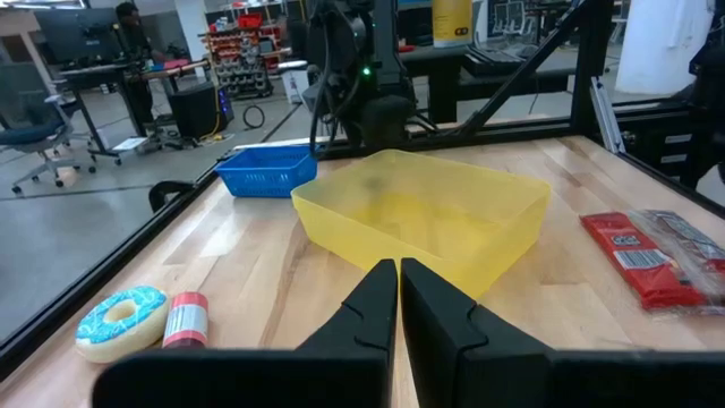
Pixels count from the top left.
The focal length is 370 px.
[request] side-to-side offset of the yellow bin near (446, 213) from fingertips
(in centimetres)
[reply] For the yellow bin near (446, 213): 9.9 centimetres to the right.
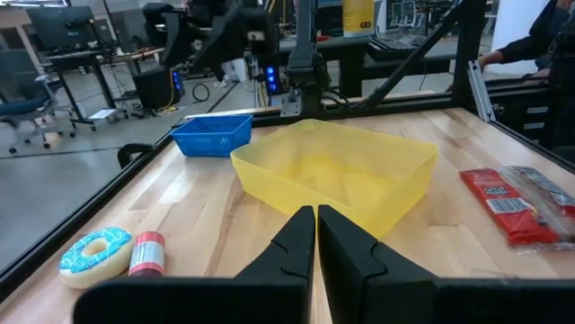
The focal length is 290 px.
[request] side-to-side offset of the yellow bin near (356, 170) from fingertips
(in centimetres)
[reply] For the yellow bin near (356, 170): 10.1 centimetres to the right.
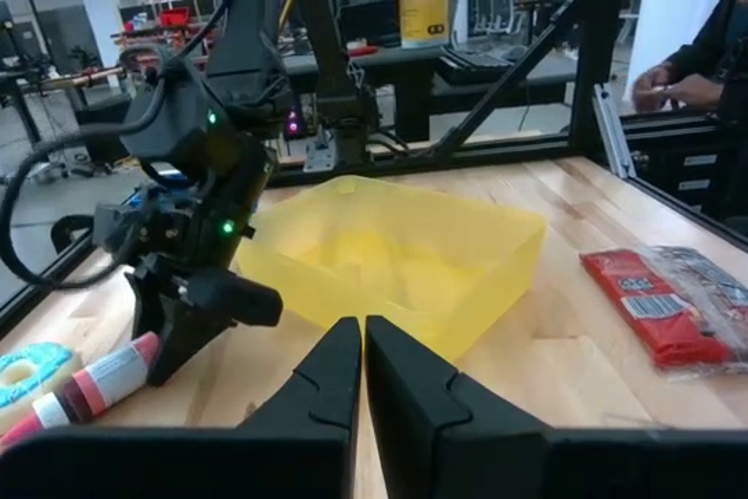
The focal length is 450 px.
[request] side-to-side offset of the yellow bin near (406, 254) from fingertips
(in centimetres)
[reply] For the yellow bin near (406, 254): 8.2 centimetres to the right.
